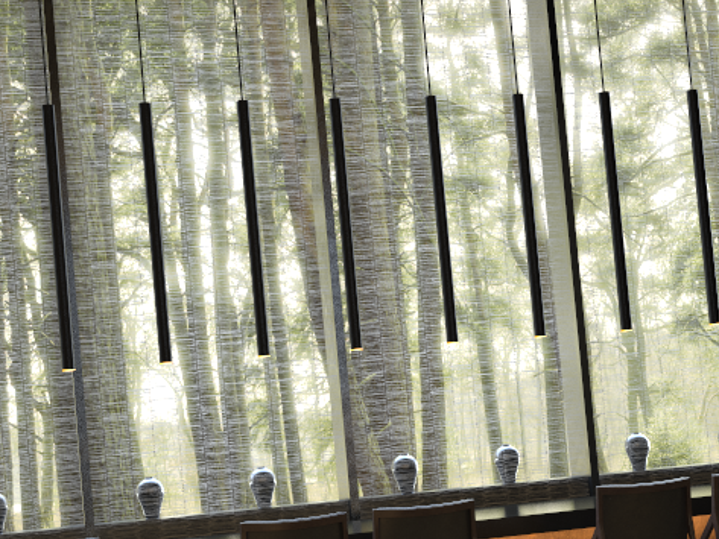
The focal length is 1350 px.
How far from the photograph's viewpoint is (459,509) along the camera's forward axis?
579cm

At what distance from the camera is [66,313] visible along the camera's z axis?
20.9 feet

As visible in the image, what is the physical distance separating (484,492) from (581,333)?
115cm

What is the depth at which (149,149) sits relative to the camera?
21.6ft

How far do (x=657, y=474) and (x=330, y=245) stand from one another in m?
2.47

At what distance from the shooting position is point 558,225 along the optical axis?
8.39m

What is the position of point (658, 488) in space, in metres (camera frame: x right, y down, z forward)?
(1.35, 0.99, 5.97)

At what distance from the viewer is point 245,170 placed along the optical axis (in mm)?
6667

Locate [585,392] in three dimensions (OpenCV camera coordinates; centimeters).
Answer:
(138, 75, 812)

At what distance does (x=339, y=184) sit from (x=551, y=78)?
2.22 meters

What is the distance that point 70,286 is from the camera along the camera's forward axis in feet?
24.9

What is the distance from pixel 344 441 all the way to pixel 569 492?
1.44 metres

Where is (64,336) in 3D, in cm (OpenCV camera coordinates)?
(-138, 32, 637)

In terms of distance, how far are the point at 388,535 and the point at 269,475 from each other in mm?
2092

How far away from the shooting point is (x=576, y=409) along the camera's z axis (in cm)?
815

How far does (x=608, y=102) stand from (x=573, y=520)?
2225mm

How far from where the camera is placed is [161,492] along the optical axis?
757 centimetres

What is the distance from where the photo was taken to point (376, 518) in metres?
5.74
